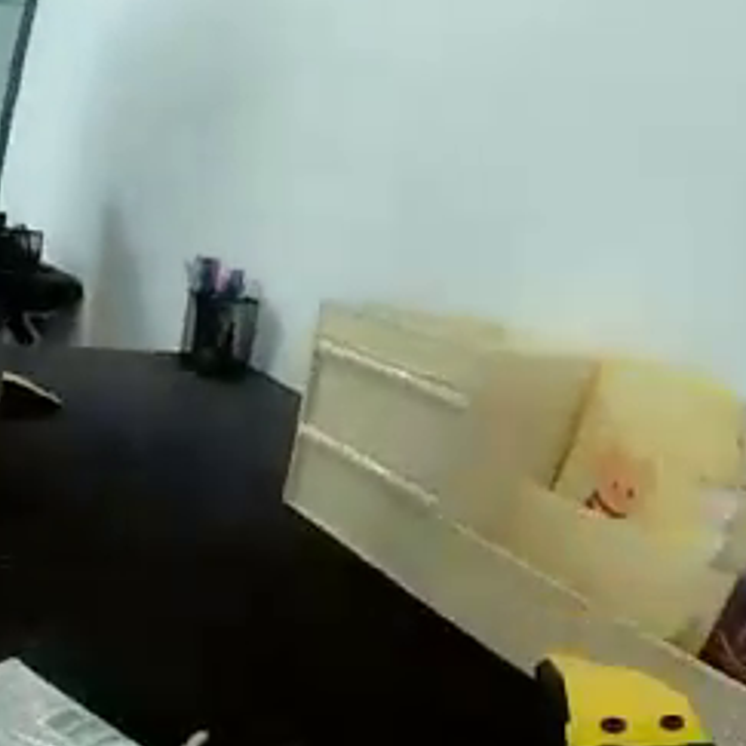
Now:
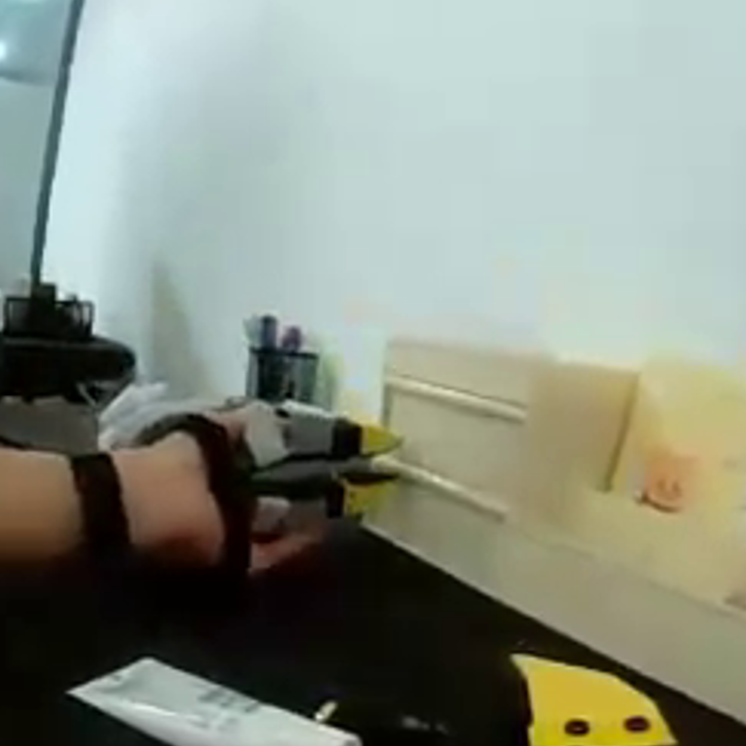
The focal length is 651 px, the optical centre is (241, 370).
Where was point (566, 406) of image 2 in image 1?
[514, 395]
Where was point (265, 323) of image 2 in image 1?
[207, 265]
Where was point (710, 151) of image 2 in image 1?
[700, 130]
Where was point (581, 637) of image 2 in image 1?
[512, 658]
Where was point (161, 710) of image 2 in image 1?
[15, 728]
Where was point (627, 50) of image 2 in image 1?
[619, 13]
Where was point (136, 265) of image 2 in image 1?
[88, 199]
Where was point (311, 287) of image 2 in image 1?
[263, 239]
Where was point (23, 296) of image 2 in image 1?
out of view
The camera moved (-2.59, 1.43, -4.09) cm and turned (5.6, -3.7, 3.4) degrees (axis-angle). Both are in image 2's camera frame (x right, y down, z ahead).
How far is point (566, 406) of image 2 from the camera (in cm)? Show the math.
In image 1: (514, 395)
Lens distortion: too large to triangulate
Depth by eye ≈ 36.9 cm
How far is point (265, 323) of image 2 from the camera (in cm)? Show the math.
In image 1: (207, 265)
Lens distortion: small
With the camera's turn undone = (207, 265) rotated by (-5.6, 3.7, -3.4) degrees = (245, 330)
Disparity in x = 245 − 265 = -20 px
Pixels from centre = 245 − 241 = 4 px
Depth = (focal length × move right − pixels from centre × move ahead) / disparity = (651 × (-2.59) − 4 × (-4.09)) / (-20) = (-1686.09 − (-16.36)) / (-20) = -1669.73 / (-20) = 83.5 cm
